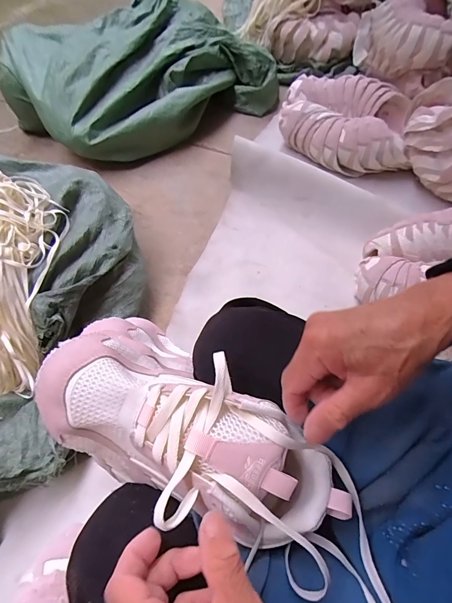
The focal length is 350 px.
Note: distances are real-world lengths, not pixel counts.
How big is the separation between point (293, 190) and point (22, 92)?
888mm

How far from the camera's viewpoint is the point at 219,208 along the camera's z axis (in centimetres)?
104.9

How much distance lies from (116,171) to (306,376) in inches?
44.58

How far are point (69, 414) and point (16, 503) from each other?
56.3 centimetres

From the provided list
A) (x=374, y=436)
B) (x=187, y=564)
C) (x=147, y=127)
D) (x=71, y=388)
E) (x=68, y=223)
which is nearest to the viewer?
(x=187, y=564)

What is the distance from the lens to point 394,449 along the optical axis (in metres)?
0.293

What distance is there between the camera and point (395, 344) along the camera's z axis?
0.214 meters

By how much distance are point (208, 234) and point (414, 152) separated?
64.6 cm

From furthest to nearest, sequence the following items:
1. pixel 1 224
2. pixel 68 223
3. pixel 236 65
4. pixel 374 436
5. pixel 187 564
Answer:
pixel 236 65
pixel 68 223
pixel 1 224
pixel 374 436
pixel 187 564

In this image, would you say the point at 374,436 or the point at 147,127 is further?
the point at 147,127

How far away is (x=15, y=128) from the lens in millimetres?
1310

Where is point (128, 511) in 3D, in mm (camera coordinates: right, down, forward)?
(-73, 158, 254)

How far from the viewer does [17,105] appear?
118.1 cm

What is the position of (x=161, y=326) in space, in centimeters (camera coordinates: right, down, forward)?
(-15.5, 6.2, 85.1)

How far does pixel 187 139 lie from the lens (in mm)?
1216

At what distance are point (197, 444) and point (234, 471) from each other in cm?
3.2

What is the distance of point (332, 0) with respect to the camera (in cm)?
143.3

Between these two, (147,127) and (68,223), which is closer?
(68,223)

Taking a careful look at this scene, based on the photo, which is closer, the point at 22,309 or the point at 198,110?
the point at 22,309

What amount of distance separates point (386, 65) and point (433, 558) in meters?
1.417

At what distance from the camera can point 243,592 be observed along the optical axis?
0.555 feet

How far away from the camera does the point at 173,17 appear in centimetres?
133.7

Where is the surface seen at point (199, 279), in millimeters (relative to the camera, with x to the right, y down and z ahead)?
(-66, -53, 887)
